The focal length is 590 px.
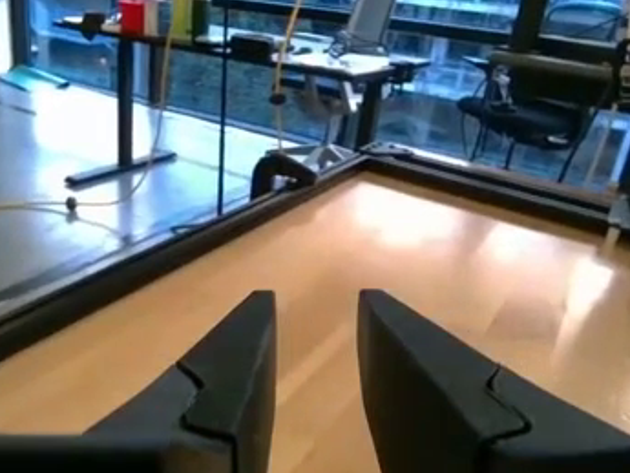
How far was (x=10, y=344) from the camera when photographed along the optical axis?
359mm

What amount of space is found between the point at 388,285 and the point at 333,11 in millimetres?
3100

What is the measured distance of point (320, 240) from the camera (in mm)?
582

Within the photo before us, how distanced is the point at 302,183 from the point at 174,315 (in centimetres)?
30.0

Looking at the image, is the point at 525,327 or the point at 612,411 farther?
the point at 525,327

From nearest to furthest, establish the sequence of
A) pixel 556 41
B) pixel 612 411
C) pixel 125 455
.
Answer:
1. pixel 125 455
2. pixel 612 411
3. pixel 556 41

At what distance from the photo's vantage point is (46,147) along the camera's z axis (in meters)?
3.114

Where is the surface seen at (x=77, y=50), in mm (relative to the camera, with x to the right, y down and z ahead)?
(-1690, -1325, 3988)

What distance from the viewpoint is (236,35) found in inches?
85.27

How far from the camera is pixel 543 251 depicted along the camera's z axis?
2.084 feet

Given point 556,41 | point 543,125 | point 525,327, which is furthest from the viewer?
point 543,125

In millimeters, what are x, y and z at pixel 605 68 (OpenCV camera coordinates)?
(461, -271, 991)

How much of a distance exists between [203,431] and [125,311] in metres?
0.388

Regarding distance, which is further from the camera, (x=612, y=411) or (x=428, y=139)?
(x=428, y=139)

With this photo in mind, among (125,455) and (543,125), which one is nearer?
(125,455)

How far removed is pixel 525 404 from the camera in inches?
2.66

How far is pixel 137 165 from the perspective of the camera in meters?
3.000

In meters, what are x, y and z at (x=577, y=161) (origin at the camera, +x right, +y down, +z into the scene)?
(0.900, -0.262, 2.145)

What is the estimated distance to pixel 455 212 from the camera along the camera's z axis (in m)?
0.702

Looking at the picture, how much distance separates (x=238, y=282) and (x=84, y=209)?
222.0cm

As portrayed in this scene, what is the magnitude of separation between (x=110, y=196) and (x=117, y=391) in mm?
2463

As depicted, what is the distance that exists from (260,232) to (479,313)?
21.3cm

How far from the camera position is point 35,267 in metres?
2.002
